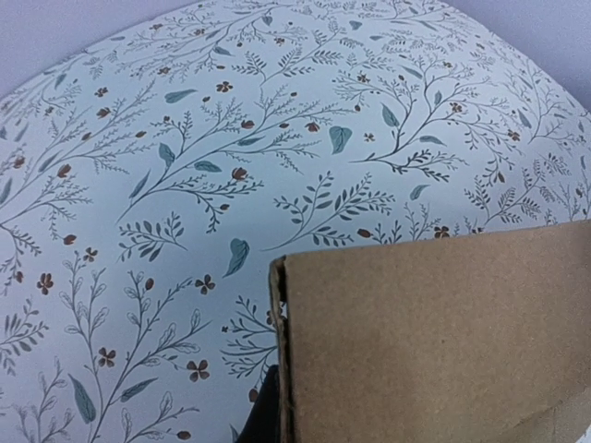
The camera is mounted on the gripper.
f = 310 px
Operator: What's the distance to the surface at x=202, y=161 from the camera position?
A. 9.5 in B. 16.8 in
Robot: A
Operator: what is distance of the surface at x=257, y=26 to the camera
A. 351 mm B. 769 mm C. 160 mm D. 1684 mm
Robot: A
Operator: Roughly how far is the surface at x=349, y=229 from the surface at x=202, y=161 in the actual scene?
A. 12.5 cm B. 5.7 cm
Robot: A
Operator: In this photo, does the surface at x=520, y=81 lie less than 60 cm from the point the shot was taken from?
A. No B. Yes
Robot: B
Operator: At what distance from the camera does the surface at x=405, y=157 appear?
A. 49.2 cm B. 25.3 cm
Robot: B
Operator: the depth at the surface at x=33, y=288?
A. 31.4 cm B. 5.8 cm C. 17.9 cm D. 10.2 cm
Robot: C
